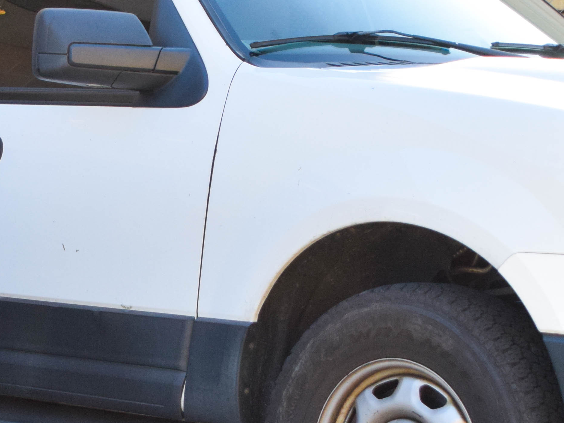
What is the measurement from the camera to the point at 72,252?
5.22 m

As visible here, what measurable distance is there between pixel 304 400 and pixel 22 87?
1.48 m

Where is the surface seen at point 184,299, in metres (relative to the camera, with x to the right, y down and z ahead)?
(-0.27, 0.24, 4.97)

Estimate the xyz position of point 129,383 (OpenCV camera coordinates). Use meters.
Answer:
(-0.43, 0.49, 5.08)

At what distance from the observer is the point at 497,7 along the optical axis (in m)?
5.63

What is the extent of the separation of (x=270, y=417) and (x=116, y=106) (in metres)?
1.07

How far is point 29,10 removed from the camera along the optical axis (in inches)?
220

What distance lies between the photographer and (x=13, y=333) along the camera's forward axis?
5375mm

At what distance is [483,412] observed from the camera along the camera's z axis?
428 centimetres

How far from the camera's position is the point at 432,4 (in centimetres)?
543

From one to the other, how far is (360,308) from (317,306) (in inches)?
17.3

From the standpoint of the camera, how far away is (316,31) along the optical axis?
203 inches

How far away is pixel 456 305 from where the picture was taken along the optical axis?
173 inches

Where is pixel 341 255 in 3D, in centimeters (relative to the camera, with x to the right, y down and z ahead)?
(17, 12, 492)

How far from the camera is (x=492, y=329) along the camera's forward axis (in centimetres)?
432
